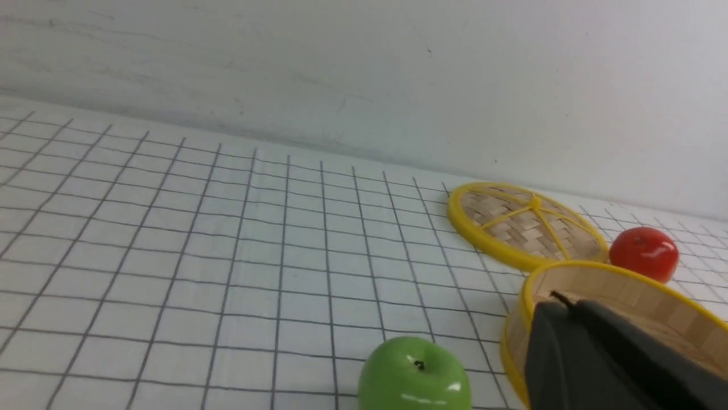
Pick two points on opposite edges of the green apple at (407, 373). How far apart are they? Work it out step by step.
True span ≈ 7.1 cm
Edge pixels: (361, 373), (465, 373)
Apparent span = 465 - 361 = 104 px
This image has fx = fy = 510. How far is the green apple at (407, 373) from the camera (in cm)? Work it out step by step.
Distance from the camera = focal length * true span / apparent span = 510 * 7.1 / 104 = 34.8 cm
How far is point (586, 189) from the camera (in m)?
0.878
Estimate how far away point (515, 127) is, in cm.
81.1
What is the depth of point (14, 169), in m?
0.546
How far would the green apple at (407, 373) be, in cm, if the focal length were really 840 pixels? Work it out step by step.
Distance from the camera = focal length * true span / apparent span = 840 * 7.1 / 104 = 57.3 cm
